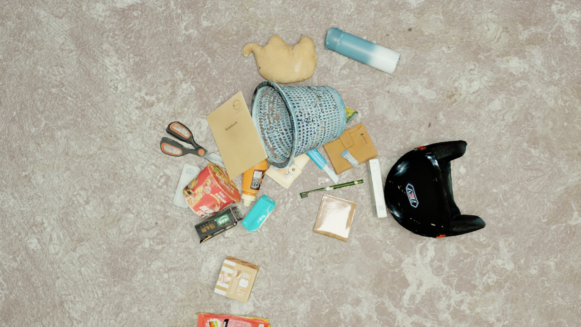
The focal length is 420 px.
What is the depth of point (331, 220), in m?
1.171
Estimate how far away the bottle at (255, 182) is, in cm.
118.1
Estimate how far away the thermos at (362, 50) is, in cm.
119.3
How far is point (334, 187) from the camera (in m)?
1.185
